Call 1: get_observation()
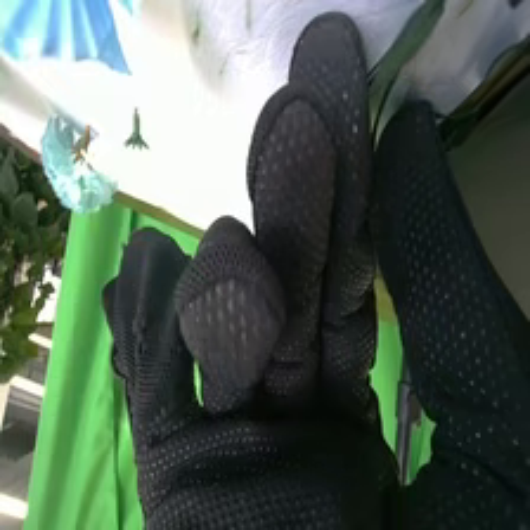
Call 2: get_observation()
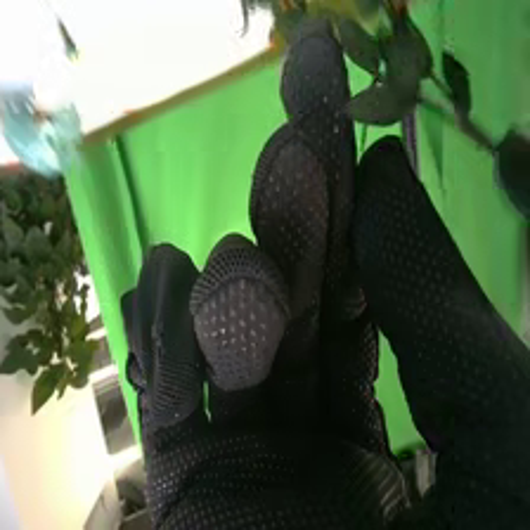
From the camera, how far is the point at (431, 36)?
around 1.06 metres
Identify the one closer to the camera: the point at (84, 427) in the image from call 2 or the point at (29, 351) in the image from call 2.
the point at (29, 351) in the image from call 2
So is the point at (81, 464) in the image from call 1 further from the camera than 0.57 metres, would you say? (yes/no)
yes
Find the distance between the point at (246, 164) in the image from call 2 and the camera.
around 1.18 metres
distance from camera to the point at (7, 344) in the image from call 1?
around 2.16 metres
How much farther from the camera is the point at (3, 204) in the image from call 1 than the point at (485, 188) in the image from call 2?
0.93 metres
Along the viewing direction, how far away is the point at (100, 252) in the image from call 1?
around 1.14 metres
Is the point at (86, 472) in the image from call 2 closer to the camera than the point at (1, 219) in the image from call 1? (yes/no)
no
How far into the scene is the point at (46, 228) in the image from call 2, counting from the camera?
around 2.23 metres
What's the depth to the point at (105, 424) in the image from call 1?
around 1.09 metres
